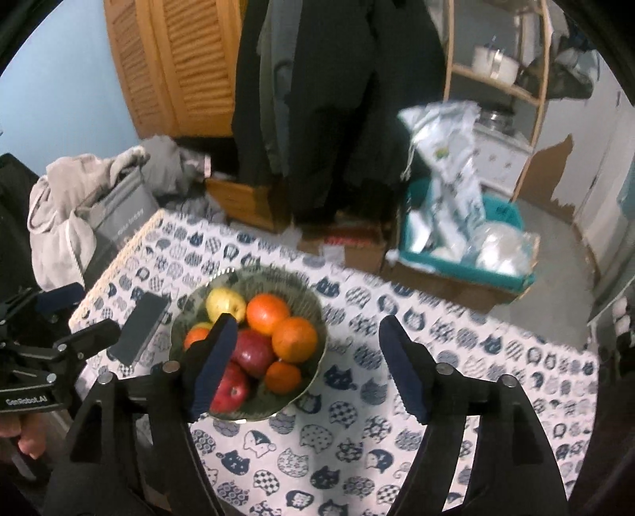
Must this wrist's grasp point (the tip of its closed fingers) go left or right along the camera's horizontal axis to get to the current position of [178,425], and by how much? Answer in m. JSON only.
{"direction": "left", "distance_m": 0.038}

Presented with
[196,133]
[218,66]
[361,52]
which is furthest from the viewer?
[196,133]

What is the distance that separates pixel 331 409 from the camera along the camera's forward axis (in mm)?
268

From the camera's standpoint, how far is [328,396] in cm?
28.0

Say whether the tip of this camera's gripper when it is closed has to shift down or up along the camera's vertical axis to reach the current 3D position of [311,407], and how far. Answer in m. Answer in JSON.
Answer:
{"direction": "down", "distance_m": 0.159}

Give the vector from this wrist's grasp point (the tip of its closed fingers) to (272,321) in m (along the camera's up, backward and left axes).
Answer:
(-0.051, -0.195, 0.048)

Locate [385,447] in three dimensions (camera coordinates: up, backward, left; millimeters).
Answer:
(-251, -238, -103)

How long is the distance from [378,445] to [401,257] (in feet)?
1.208

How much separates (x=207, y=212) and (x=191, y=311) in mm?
664

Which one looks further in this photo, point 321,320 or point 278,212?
point 278,212

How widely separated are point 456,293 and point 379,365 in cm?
31.7

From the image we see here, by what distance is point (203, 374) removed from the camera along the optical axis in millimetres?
75

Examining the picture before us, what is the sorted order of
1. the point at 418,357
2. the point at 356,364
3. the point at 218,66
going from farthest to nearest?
the point at 218,66, the point at 356,364, the point at 418,357

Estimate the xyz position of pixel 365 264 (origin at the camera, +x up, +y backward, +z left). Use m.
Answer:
(-0.025, -0.752, -0.182)

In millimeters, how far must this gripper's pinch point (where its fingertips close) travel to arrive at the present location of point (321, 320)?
204

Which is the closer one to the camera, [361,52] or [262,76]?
[361,52]

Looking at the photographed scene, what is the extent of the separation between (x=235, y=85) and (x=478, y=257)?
0.716m

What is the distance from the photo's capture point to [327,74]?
1.223 ft

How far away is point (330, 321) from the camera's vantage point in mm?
353

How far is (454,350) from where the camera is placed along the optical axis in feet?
1.015

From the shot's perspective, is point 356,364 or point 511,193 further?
point 511,193

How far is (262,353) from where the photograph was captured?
0.291m

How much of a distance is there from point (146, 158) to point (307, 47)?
2.071 ft

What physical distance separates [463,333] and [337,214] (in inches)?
25.32

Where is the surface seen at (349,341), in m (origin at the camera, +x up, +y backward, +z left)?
(-0.117, -0.323, -0.058)

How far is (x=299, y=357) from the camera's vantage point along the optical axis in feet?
0.953

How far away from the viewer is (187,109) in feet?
2.208
